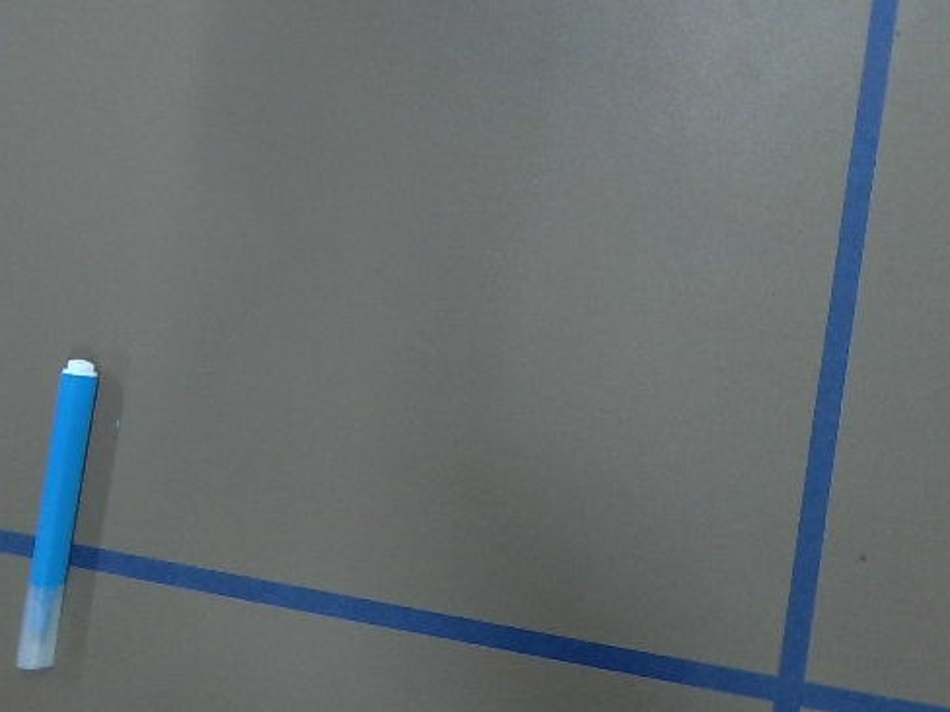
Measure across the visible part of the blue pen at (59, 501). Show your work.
True size ~ 13.5 cm
Opposite edges: (33, 668), (82, 360)
Apparent size = sqrt((82 - 33)**2 + (668 - 360)**2) = 312 px
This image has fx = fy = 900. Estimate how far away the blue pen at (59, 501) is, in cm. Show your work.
Depth = focal length * true size / apparent size = 900 * 13.5 / 312 = 38.9 cm
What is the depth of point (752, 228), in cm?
37.3
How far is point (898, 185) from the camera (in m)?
0.367
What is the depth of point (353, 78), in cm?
39.8
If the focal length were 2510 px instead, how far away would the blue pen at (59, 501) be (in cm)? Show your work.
Depth = focal length * true size / apparent size = 2510 * 13.5 / 312 = 108.6 cm
